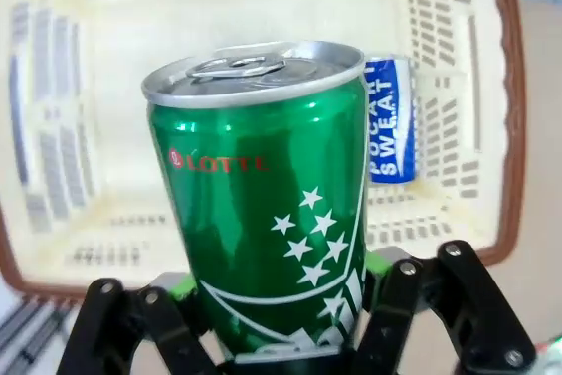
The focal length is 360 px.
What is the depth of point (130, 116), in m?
0.398
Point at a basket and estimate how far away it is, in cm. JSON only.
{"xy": [89, 1], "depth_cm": 36.0}
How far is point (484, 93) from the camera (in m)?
0.221
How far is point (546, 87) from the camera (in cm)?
39.4
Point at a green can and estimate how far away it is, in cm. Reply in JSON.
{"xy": [259, 125], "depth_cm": 7.8}
